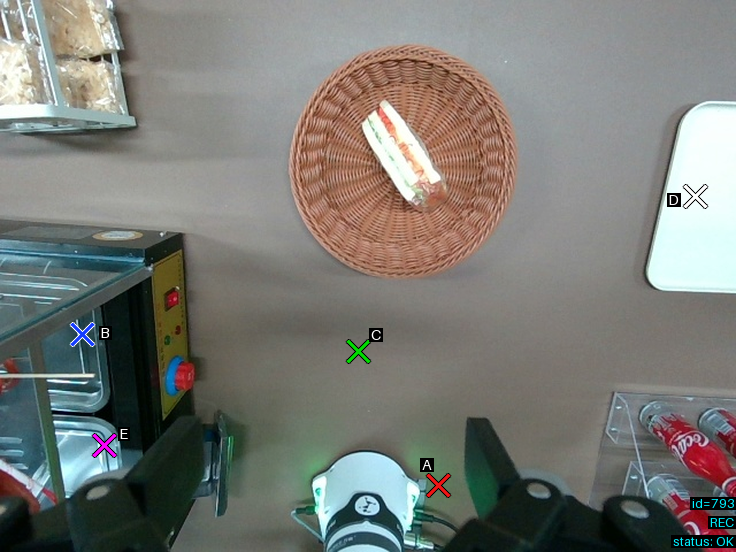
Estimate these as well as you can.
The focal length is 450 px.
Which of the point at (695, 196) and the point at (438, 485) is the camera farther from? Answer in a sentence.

Of the point at (695, 196) and the point at (438, 485), the one farther from the camera is the point at (438, 485).

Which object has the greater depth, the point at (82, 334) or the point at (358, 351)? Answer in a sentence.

Measured from the camera, the farther of the point at (82, 334) and the point at (358, 351) is the point at (358, 351).

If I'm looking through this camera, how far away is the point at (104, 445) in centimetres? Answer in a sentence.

The point at (104, 445) has a depth from the camera of 63 centimetres.

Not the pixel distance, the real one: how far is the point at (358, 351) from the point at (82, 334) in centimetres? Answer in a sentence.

The direct distance between the point at (358, 351) and the point at (82, 334) works out to 39 centimetres.

